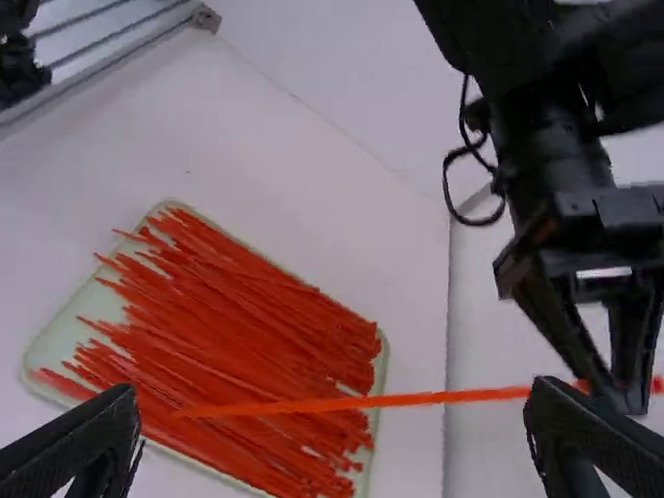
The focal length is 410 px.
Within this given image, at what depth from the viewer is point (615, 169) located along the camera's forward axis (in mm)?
626

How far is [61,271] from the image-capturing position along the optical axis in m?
0.402

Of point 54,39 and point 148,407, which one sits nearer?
point 148,407

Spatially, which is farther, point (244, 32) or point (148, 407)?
point (244, 32)

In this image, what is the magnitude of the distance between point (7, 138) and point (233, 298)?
0.984 ft

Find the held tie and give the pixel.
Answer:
(364, 402)

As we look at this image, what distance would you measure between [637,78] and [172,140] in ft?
1.752

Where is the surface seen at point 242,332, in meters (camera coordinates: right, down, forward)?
(-0.106, 0.091, 0.474)

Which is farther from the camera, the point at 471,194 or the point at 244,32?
the point at 471,194

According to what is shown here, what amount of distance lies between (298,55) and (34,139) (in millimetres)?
478

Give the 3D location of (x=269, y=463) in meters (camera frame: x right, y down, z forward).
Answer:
(-0.066, 0.215, 0.414)

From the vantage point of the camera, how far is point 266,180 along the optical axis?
643 mm

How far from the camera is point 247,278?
0.517 metres

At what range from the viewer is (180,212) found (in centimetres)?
51.4

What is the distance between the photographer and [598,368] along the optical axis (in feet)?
0.647

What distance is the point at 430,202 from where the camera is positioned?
91.9 cm

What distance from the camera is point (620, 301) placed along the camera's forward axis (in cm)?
21.4

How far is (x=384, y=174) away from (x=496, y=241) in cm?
26.4
